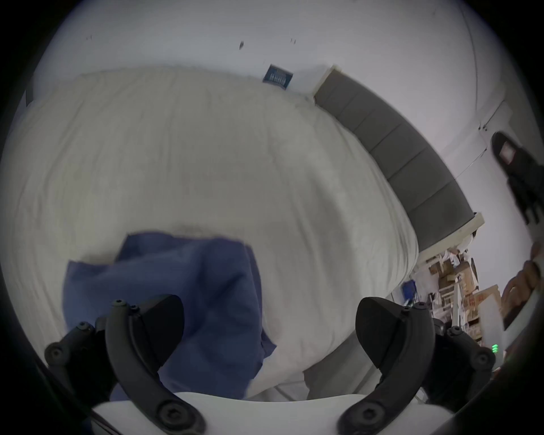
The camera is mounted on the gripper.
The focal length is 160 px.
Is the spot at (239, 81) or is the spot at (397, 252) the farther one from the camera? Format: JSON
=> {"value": "spot at (239, 81)"}
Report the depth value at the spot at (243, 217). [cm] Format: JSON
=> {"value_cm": 23}
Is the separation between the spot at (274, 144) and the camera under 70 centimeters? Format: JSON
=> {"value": true}
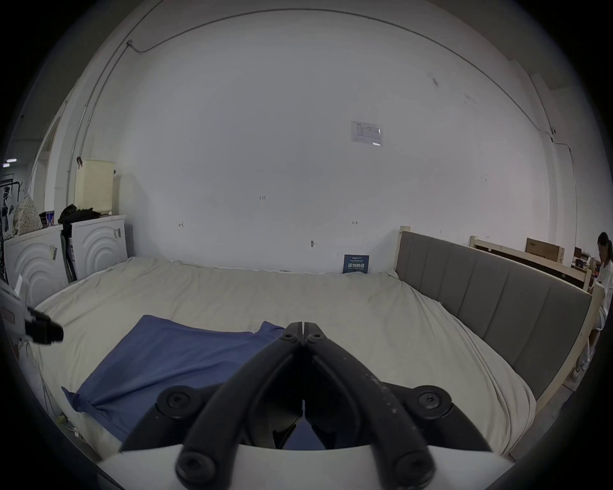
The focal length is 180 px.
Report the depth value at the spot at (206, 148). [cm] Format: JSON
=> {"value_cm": 105}
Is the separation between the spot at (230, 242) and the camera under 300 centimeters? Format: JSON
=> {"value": true}
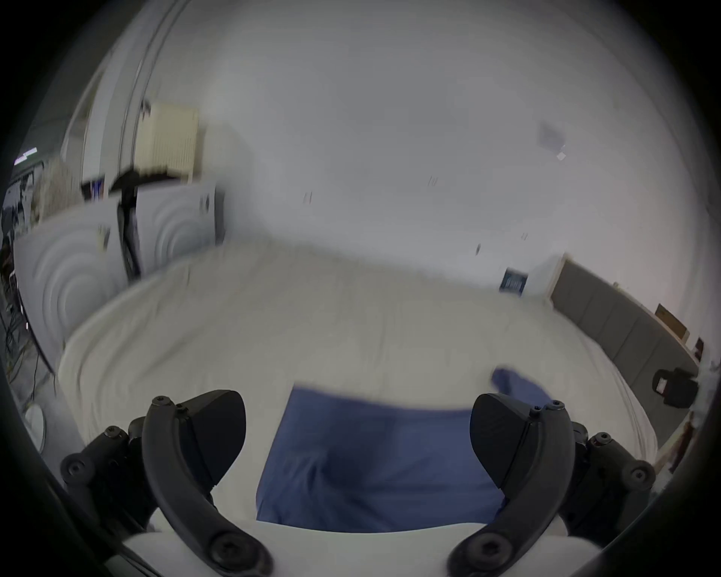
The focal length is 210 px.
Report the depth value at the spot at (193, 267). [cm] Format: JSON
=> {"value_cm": 71}
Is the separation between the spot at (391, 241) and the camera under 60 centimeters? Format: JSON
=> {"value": false}
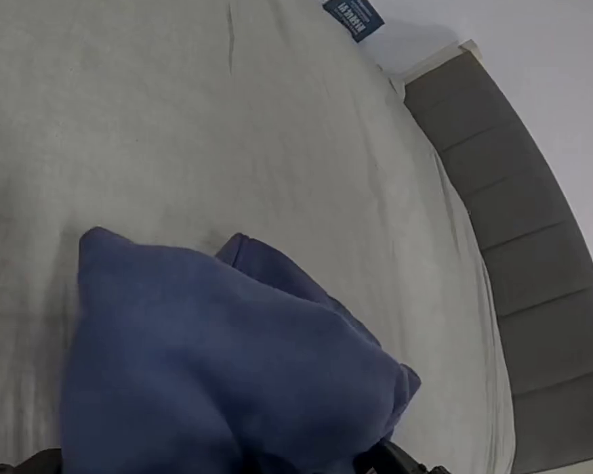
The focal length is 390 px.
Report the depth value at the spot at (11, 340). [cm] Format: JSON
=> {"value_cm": 8}
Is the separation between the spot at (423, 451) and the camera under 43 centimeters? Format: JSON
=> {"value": true}
